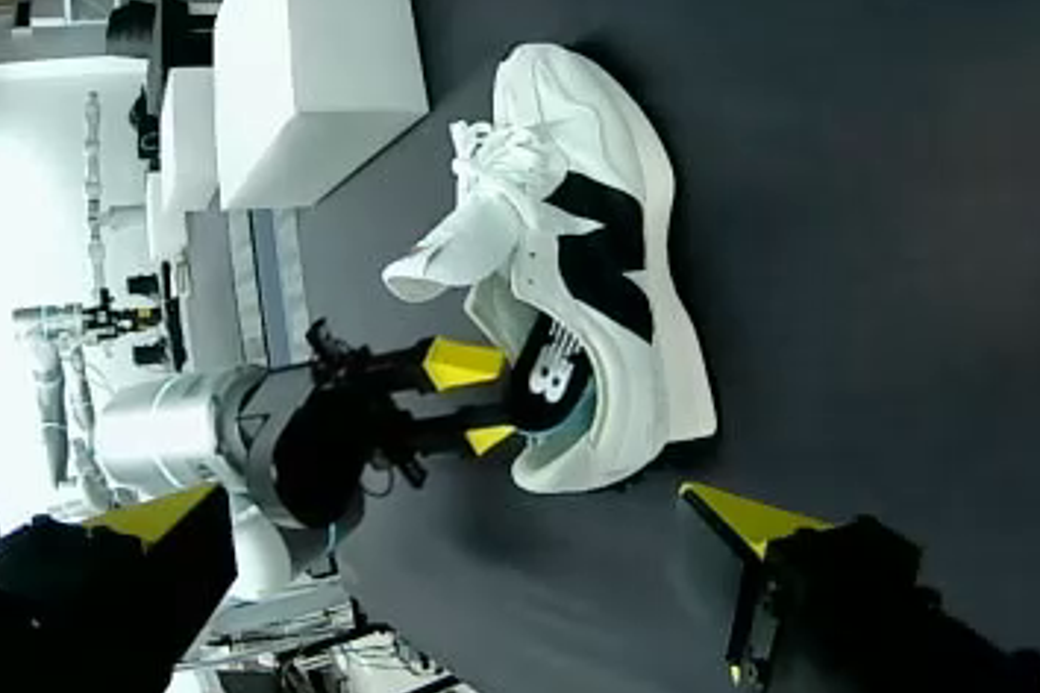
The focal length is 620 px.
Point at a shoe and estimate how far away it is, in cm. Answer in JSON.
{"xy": [550, 239], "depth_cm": 33.9}
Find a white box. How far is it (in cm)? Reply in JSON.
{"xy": [315, 39], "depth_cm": 53.9}
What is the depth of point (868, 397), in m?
0.260
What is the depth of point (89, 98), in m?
3.597
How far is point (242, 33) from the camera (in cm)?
68.3
